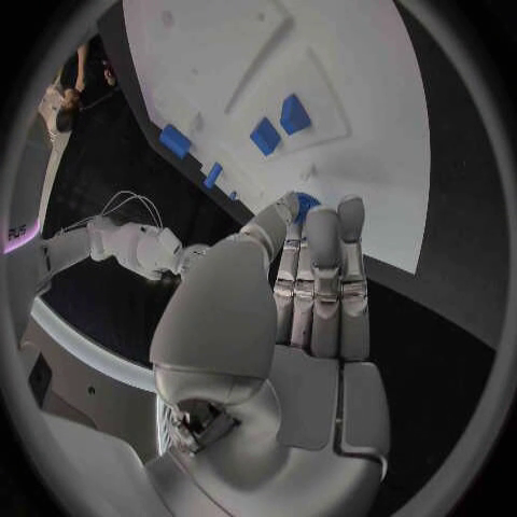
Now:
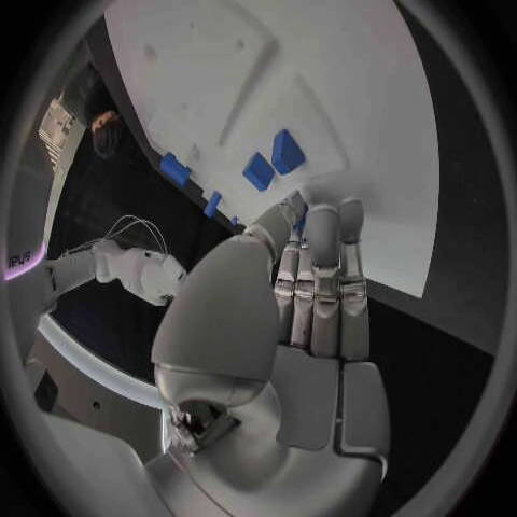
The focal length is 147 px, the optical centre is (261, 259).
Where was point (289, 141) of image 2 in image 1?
[297, 105]
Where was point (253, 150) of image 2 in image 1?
[261, 115]
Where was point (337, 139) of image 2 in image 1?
[341, 108]
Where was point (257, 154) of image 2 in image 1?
[265, 119]
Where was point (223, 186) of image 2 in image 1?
[225, 157]
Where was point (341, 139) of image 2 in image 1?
[345, 108]
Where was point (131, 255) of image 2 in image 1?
[127, 231]
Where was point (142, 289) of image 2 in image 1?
[138, 264]
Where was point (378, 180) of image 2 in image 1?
[377, 148]
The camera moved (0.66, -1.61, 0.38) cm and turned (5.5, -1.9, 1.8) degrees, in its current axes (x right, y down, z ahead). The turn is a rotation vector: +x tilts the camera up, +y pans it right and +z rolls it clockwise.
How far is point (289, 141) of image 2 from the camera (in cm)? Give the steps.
Same point in image 1: (297, 105)
Lens distortion: too large to triangulate
Depth by eye ≈ 7.5 cm
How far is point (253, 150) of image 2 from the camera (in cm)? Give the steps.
Same point in image 1: (261, 115)
Lens distortion: too large to triangulate
Depth by eye ≈ 10.8 cm
